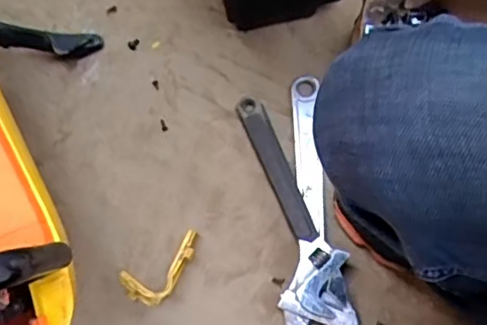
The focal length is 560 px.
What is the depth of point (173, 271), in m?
0.661
